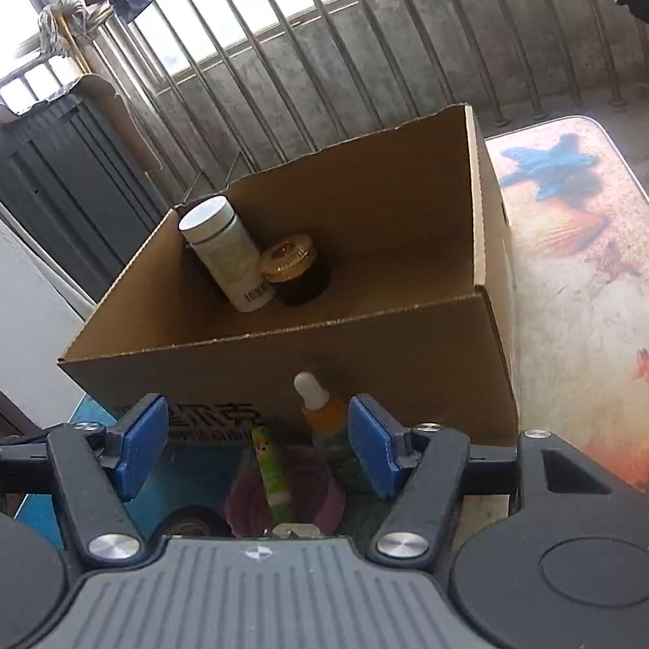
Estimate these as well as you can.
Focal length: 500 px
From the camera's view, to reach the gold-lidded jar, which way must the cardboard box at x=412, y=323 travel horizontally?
left
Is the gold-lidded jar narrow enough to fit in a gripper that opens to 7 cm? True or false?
true
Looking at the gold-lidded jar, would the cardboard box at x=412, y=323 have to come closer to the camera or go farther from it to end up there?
farther
